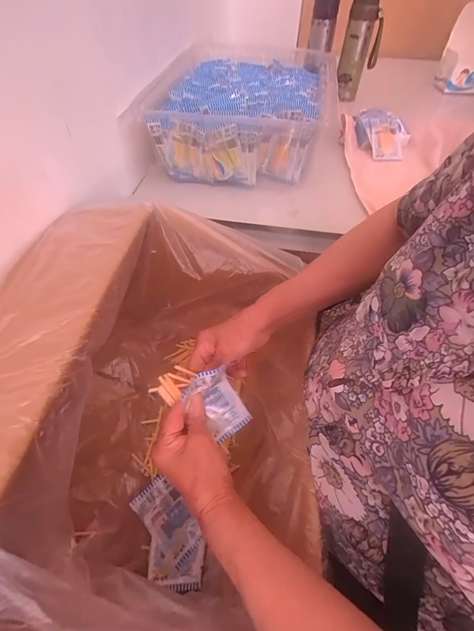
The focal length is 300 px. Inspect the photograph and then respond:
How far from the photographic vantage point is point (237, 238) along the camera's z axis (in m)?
0.421

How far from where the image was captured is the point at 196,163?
22.17 inches

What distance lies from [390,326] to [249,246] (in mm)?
229

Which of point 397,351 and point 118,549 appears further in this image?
point 118,549

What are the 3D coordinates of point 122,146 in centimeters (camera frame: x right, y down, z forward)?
(-21.4, -31.7, 56.1)

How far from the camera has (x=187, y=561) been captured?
0.410 m

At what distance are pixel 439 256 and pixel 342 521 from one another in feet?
0.787

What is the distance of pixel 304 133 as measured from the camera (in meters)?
0.571

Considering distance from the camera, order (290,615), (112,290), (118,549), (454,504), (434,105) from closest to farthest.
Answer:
1. (454,504)
2. (290,615)
3. (112,290)
4. (118,549)
5. (434,105)

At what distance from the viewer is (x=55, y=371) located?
9.37 inches

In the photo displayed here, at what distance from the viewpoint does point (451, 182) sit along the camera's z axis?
256mm

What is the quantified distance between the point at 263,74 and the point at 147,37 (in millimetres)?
376

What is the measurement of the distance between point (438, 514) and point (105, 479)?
1.337ft

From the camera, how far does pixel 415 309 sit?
0.226m

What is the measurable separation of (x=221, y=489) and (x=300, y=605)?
4.20 inches

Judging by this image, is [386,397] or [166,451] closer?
[386,397]

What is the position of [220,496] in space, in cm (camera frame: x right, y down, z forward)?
(-1.6, 17.2, 29.4)

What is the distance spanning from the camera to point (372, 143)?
25.38 inches

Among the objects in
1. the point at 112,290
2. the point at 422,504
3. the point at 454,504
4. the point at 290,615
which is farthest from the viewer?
the point at 112,290

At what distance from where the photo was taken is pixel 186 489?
295 mm

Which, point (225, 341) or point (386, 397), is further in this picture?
point (225, 341)

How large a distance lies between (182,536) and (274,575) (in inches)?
9.31

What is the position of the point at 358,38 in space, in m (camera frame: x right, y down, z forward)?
(0.314, -0.715, 0.763)
